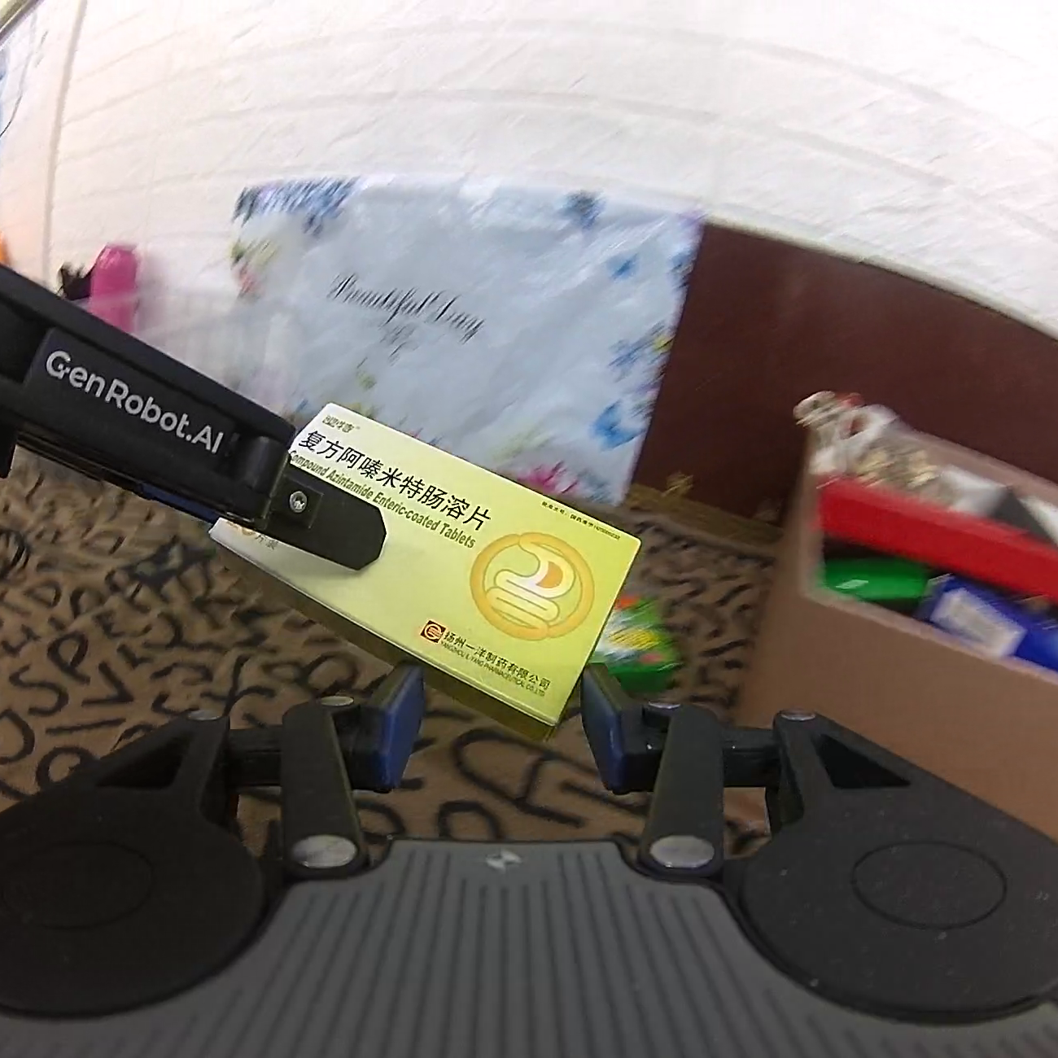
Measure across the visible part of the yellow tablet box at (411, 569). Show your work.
Real span ~ 5.6 cm
Endpoints: (373, 652), (462, 460)
Span in pixels = sqrt((462 - 373)**2 + (652 - 460)**2) = 212 px
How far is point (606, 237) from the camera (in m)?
0.412
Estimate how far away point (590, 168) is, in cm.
42.3
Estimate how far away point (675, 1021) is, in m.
0.034
